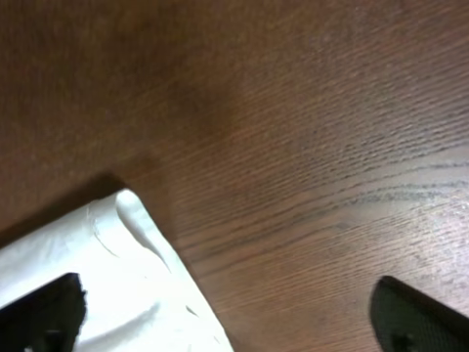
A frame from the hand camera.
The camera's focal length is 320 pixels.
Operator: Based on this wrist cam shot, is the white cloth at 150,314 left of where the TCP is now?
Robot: yes
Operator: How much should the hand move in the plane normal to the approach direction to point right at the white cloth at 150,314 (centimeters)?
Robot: Move the gripper 4.8 centimeters to the left and 8.8 centimeters down.
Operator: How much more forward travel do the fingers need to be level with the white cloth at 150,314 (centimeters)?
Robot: Estimated 6.9 centimeters.
